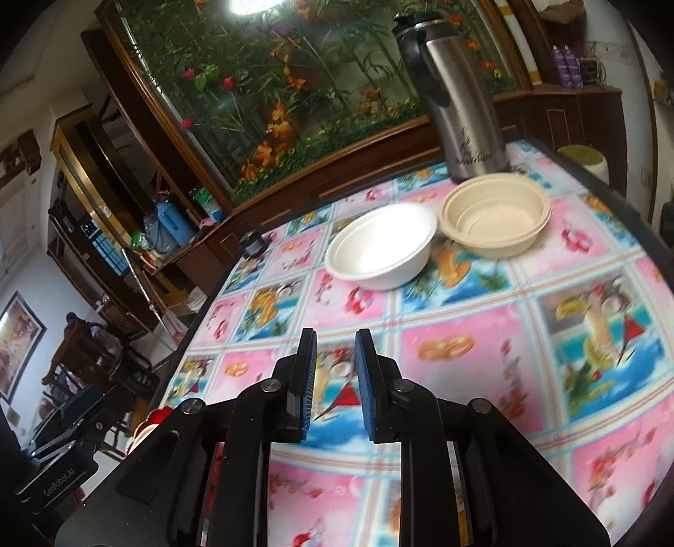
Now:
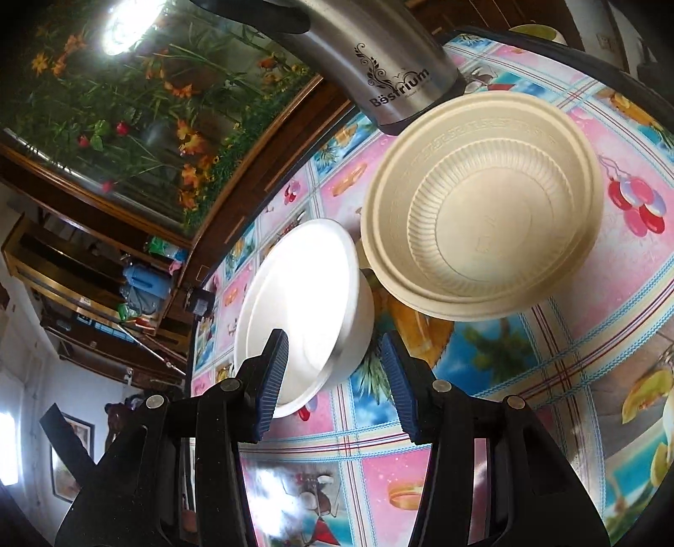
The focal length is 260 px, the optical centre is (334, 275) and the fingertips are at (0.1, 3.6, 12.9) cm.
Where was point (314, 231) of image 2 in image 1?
[407, 208]
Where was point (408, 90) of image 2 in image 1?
[478, 162]
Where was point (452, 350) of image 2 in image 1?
[468, 277]
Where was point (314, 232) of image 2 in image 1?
[407, 208]
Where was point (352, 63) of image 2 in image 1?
[456, 135]
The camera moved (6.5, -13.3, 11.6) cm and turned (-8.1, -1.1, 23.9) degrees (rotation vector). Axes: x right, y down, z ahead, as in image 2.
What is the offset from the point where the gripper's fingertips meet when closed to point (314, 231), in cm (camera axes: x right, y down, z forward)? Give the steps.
Same point in image 1: (407, 208)
Lens distortion: too large to triangulate
Depth by eye ~ 19.0 cm
Right of the camera = (x - centre x) * depth / focal length = (314 - 334) * 19.0 / 260 = -1.5 cm
Down from the camera = (y - centre y) * depth / focal length = (231 - 275) * 19.0 / 260 = -3.2 cm
Offset = (right, down, depth) - fingertips = (-1.5, -3.2, 19.0) - (0.1, 3.6, 12.9) = (-1.6, -6.8, 6.1) cm
Would the fingertips close on that exact spot? no
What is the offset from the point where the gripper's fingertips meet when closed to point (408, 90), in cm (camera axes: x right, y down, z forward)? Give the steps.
Same point in image 1: (478, 162)
Lens distortion: too large to triangulate
Depth by eye ~ 17.9 cm
Right of the camera ~ 6.6 cm
Down from the camera ~ -16.3 cm
Offset = (right, down, depth) - fingertips = (6.6, -16.3, 17.9) - (0.1, 3.6, 12.9) = (6.5, -19.9, 5.0) cm
Would the fingertips close on that exact spot? no
